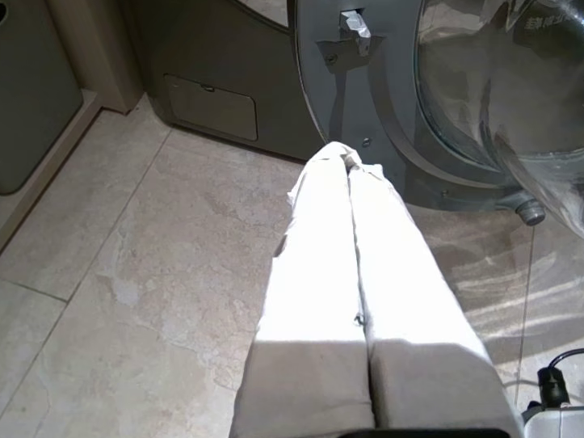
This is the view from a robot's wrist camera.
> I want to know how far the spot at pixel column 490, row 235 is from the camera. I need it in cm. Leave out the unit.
91.3
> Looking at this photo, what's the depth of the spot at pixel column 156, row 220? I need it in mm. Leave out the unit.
933
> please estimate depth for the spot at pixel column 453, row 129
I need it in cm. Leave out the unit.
41.1
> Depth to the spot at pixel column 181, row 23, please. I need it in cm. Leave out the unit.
78.1
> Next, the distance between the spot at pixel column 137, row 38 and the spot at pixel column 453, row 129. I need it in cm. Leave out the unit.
63.0
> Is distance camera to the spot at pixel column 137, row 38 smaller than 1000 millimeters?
yes
